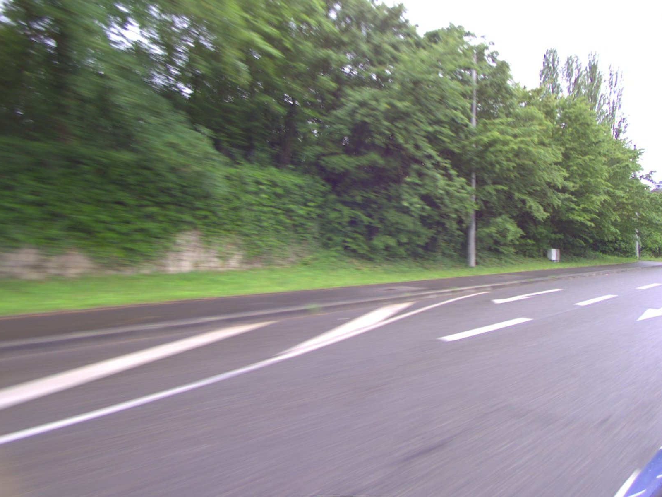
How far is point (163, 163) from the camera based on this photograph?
14.2 metres

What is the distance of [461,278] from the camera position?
1555cm

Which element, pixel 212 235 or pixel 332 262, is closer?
pixel 212 235

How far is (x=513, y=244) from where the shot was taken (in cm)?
2713

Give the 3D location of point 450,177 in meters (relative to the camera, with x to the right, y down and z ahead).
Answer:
(6.08, -3.45, 20.66)

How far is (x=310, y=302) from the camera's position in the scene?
31.1ft

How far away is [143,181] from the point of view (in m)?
13.7

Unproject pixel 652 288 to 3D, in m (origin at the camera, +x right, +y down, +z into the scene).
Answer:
(10.87, 1.31, 13.53)

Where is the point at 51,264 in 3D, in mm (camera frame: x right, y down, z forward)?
(-8174, 432, 12332)

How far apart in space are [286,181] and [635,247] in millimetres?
40915

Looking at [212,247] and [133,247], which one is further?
[212,247]

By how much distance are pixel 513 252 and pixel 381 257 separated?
12749 millimetres

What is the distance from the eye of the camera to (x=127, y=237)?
44.2 ft

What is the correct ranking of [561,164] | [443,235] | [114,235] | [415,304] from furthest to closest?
[561,164] → [443,235] → [114,235] → [415,304]

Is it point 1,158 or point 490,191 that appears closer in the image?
point 1,158

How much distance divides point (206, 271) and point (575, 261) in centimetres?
2573

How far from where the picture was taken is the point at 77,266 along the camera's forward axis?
12.7m

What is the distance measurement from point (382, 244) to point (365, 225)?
2210 mm

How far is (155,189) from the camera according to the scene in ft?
45.1

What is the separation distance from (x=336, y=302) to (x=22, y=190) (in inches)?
365

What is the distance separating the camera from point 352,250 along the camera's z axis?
60.7ft

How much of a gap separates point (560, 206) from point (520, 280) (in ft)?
47.3

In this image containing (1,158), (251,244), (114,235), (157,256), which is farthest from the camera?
(251,244)
